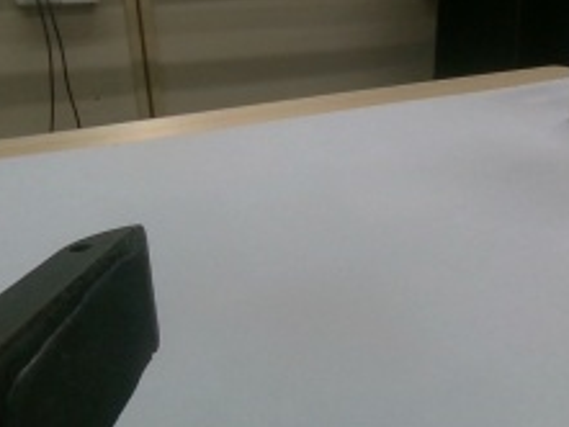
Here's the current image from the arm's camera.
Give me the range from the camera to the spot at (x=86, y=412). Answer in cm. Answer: 7.2
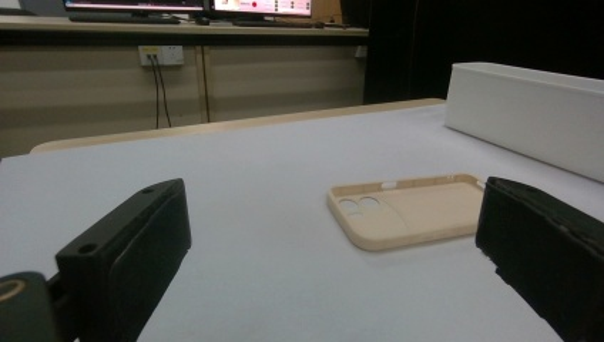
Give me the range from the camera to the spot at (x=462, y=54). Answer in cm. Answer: 121.1
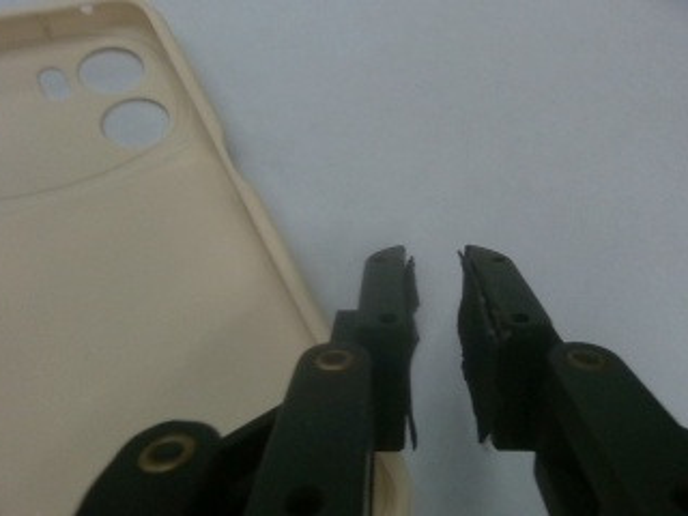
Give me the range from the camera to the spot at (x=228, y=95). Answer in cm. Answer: 15.1
